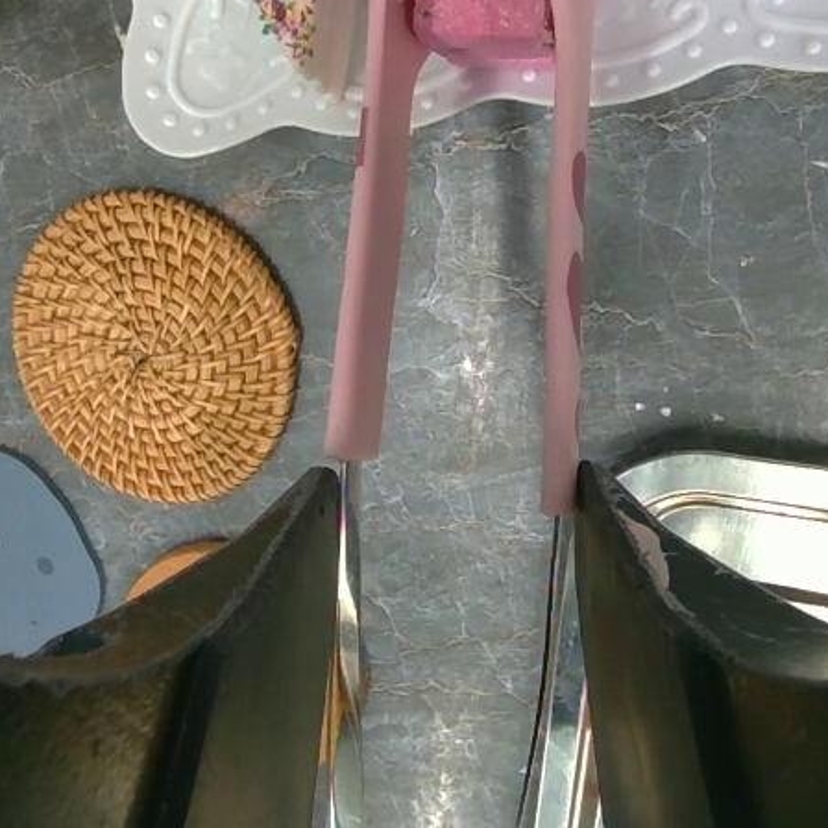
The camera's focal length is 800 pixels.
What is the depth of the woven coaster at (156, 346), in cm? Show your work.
Actual span ≈ 9.9 cm
Opposite edges: (156, 191), (156, 501)
Apparent span = 501 − 191 = 310 px
Depth = focal length × actual span ÷ apparent span = 800 × 9.9 ÷ 310 = 25.5 cm
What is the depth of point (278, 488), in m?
0.255
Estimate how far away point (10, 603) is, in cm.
29.3
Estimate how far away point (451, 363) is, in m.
0.230
